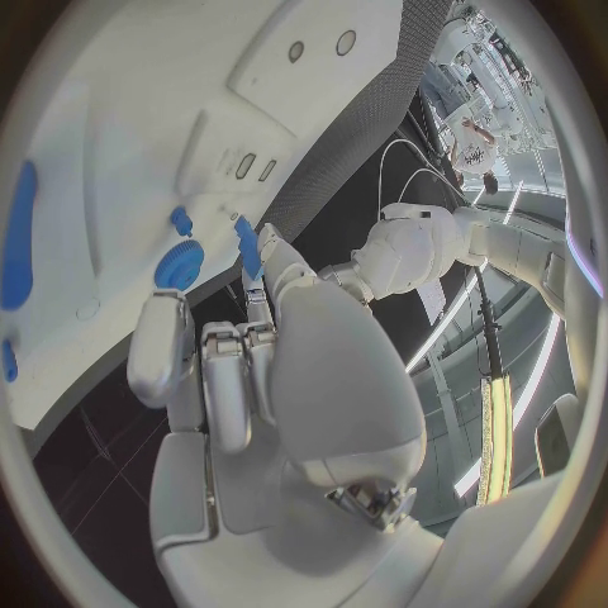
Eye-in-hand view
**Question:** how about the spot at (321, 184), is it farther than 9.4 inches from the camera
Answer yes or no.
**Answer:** yes

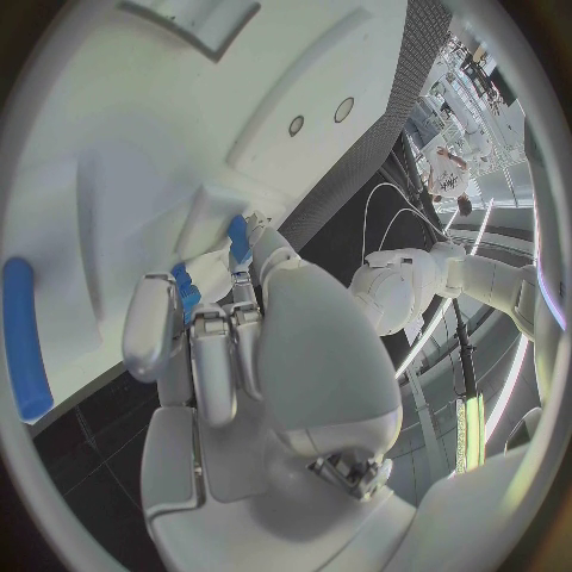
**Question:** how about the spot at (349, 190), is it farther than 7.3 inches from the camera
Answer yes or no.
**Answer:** yes

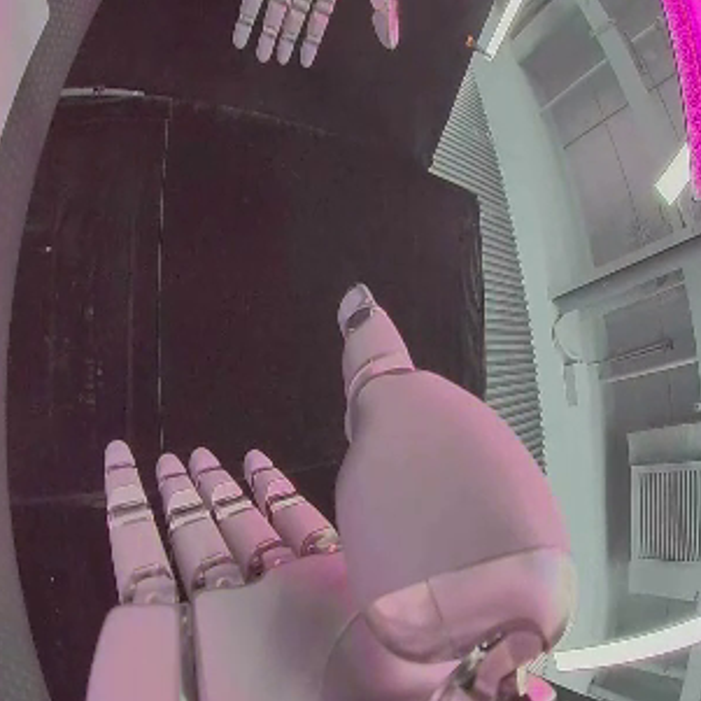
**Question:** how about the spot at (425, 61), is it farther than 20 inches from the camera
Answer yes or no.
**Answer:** yes

